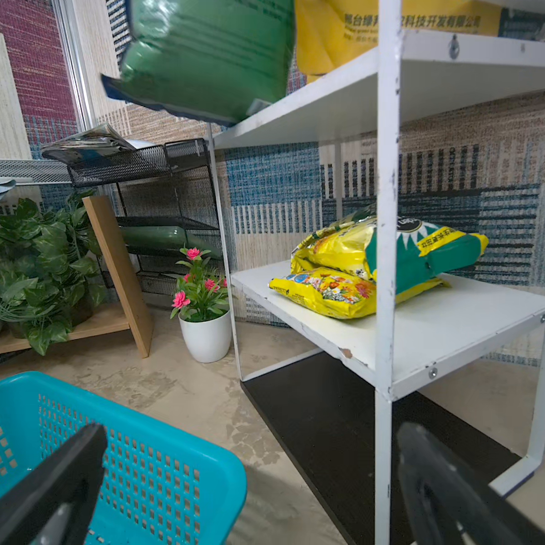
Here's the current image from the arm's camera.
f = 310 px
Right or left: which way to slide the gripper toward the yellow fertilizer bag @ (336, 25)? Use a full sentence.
To center on the yellow fertilizer bag @ (336, 25), the arm must translate right.
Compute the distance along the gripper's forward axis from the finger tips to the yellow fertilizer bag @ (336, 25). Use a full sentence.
Moving straight along its axis, the tool tip reaches the level of the yellow fertilizer bag @ (336, 25) after 16.7 centimetres.
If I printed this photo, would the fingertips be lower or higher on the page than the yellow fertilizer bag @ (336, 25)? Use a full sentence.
In the photo, the fingertips appear lower than the yellow fertilizer bag @ (336, 25).
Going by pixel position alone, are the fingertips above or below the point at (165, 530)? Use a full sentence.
In the photo, the fingertips are above the point at (165, 530).
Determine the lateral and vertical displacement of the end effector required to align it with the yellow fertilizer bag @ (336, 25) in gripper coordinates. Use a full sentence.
In gripper coordinates, pointing the fingers straight at the yellow fertilizer bag @ (336, 25) calls for a shift of 5.0 centimetres to the right and 12.9 centimetres up.
